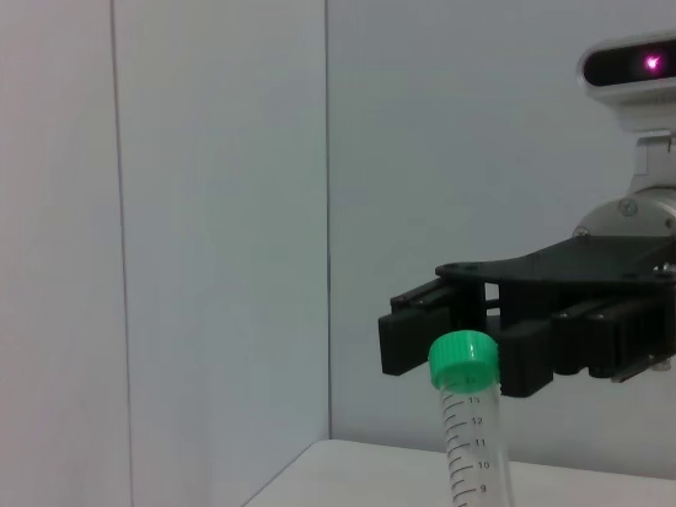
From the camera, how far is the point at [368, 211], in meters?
0.873 m.
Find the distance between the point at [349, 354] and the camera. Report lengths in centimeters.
89.8 cm.
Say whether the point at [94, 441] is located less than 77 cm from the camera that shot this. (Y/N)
Y.
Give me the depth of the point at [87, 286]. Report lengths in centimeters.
48.2 cm.
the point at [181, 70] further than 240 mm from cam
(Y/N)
Y.
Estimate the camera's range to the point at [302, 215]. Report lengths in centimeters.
80.8 cm.
